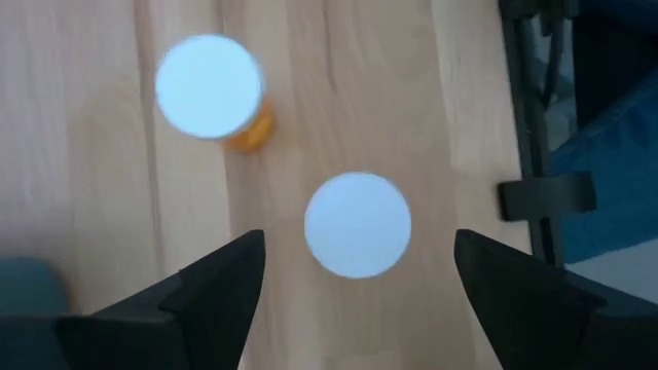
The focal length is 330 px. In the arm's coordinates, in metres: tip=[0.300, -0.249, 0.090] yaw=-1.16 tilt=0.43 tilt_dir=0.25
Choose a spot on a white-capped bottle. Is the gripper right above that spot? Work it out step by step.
White-capped bottle: at (358, 223)
Spot straight below the gripper: (351, 239)
Gap right in the picture ~ 0.003 m
Gap up in the picture ~ 0.006 m
Picture right, in the arm's axes = (cos(yaw), sin(yaw)) = (cos(-1.16), sin(-1.16)) = (0.399, -0.917)
Picture up, in the arm's axes = (-sin(yaw), cos(yaw)) = (0.917, 0.399)
Move = gap right * picture right + gap up * picture up = 0.003 * (0.399, -0.917) + 0.006 * (0.917, 0.399) = (0.007, 0.000) m
Target = tip + move = (0.300, -0.249) + (0.007, 0.000) = (0.307, -0.249) m
Length of the move = sqrt(0.007**2 + 0.000**2) = 0.007 m
Lined up (within 0.02 m)? 0.007 < 0.02, so yes
